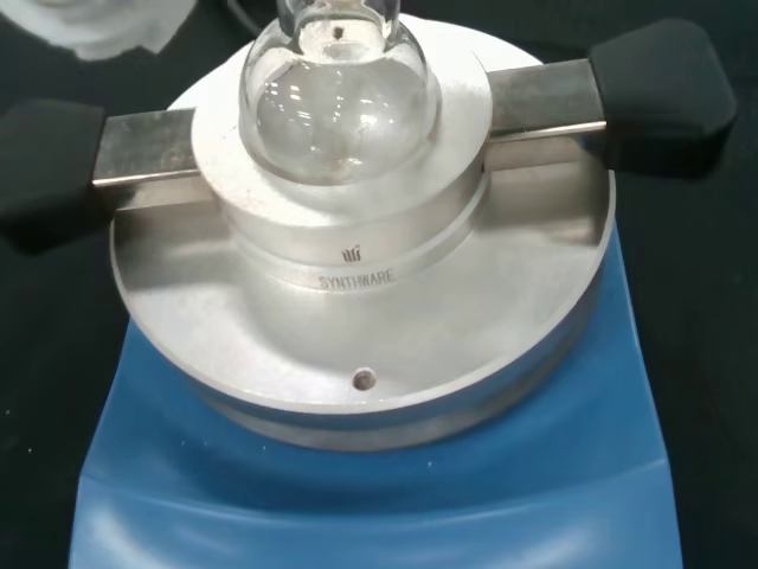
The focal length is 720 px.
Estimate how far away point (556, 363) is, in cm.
20.0
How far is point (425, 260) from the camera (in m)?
0.186
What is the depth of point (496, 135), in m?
0.182
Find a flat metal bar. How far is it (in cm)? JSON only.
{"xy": [539, 97], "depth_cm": 18.6}
